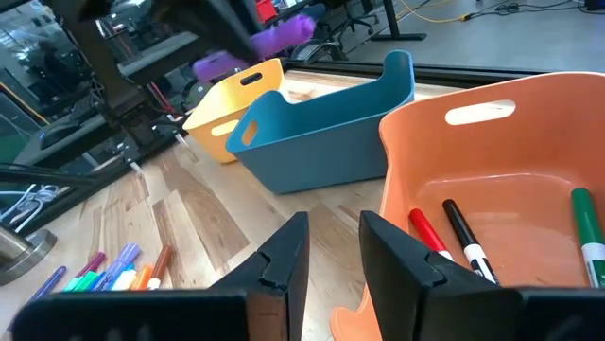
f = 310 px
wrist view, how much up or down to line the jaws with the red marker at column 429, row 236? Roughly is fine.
A correction of 7 cm down.

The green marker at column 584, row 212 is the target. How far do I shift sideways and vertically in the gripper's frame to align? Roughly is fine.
It's 17 cm right and 4 cm down in the gripper's frame.

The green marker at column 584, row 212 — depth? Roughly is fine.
Maybe 19 cm.

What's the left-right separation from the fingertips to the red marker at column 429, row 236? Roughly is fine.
It's 8 cm right.

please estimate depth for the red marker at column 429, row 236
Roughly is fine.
The depth is 23 cm.

